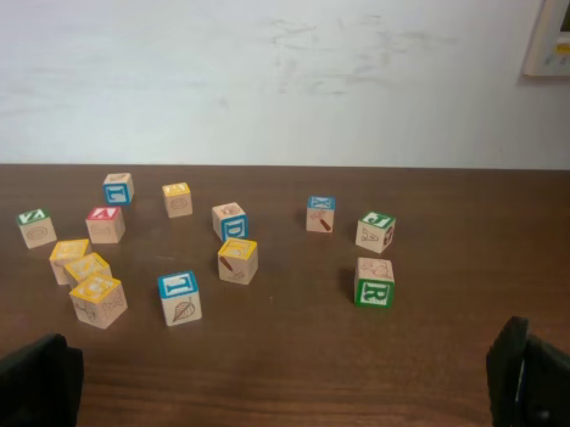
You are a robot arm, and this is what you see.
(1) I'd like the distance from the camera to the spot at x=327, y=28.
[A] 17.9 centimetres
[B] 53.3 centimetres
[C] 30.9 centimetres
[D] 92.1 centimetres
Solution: B
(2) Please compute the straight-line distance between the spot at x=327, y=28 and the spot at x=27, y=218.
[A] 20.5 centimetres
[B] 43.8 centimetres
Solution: B
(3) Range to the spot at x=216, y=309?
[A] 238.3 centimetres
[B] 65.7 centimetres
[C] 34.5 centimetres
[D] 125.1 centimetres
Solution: C
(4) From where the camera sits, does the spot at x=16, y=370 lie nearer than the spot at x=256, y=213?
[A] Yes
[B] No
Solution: A
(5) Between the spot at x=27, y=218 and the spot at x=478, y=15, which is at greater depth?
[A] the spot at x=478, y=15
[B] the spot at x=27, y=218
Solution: A
